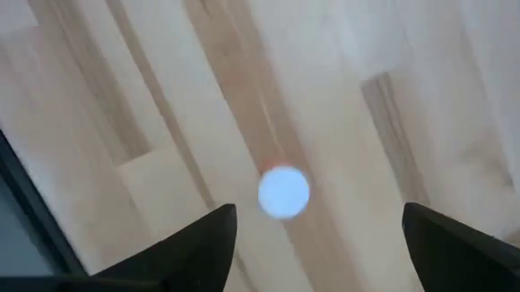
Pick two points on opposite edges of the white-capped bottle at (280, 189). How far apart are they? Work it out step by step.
Real size ≈ 2.6 cm
Edges: (258, 189), (309, 189)
Apparent size = 309 - 258 = 51 px
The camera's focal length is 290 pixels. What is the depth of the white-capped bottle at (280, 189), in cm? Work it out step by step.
Distance from the camera = focal length * real size / apparent size = 290 * 2.6 / 51 = 14.8 cm
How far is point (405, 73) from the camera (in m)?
0.21
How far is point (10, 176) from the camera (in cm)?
19.3
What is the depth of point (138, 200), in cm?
20.5
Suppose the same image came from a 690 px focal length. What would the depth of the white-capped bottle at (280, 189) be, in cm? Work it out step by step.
Distance from the camera = focal length * real size / apparent size = 690 * 2.6 / 51 = 35.2 cm
